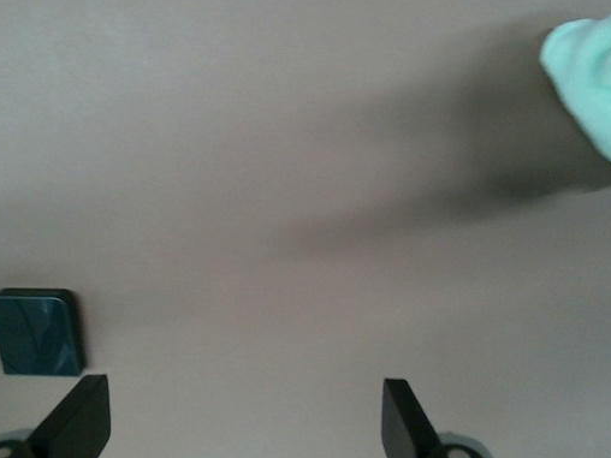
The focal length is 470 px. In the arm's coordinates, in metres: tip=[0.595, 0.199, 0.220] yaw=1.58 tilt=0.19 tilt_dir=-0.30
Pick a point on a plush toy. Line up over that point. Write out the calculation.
Plush toy: at (603, 65)
Going straight down, the gripper lands at: (281, 212)
Gap right in the picture: about 0.183 m
Gap up in the picture: about 0.112 m
Picture right, in the arm's axes = (cos(yaw), sin(yaw)) = (cos(1.58), sin(1.58)) = (-0.009, 1.000)
Picture up, in the arm's axes = (-sin(yaw), cos(yaw)) = (-1.000, -0.009)
Move = gap right * picture right + gap up * picture up = 0.183 * (-0.009, 1.000) + 0.112 * (-1.000, -0.009) = (-0.114, 0.182) m
Target = tip + move = (0.595, 0.199) + (-0.114, 0.182) = (0.481, 0.381) m
Length of the move = sqrt((-0.114)^2 + 0.182^2) = 0.215 m
Lined up already (within 0.02 m)? 0.215 >= 0.02, so no
